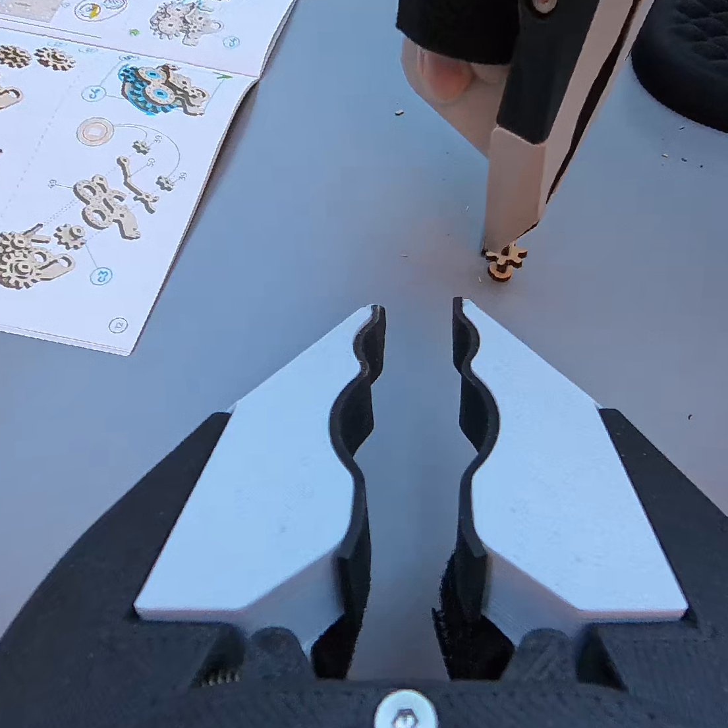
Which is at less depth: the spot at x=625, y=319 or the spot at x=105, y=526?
From the camera's viewpoint, the closer of the spot at x=625, y=319 and the spot at x=105, y=526 is the spot at x=105, y=526.
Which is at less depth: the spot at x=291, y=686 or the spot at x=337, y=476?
From the camera's viewpoint, the closer of the spot at x=291, y=686 and the spot at x=337, y=476 is the spot at x=291, y=686.
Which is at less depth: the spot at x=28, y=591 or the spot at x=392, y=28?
From the camera's viewpoint, the closer of the spot at x=28, y=591 and the spot at x=392, y=28 is the spot at x=28, y=591.
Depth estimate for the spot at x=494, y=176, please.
The camera's distance to the spot at x=494, y=176 comes out to 15.6 centimeters.
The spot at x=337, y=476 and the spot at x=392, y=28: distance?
The actual distance between the spot at x=337, y=476 and the spot at x=392, y=28 is close to 28.0 centimeters.
